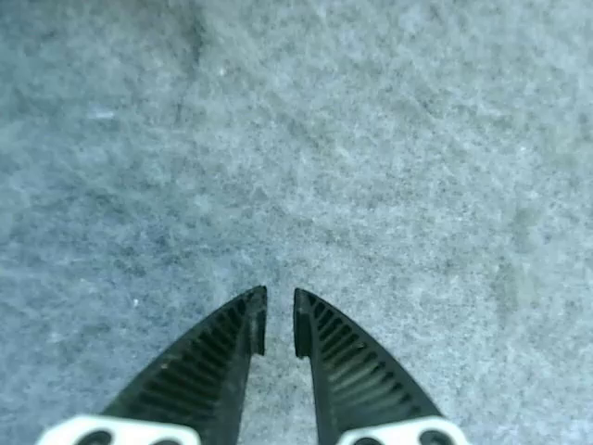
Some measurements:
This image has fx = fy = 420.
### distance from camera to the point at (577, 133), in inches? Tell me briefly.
In this image, the depth of the point at (577, 133) is roughly 6.0 in.

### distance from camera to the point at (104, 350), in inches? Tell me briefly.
In this image, the depth of the point at (104, 350) is roughly 4.7 in.

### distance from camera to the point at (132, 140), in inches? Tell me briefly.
In this image, the depth of the point at (132, 140) is roughly 4.8 in.

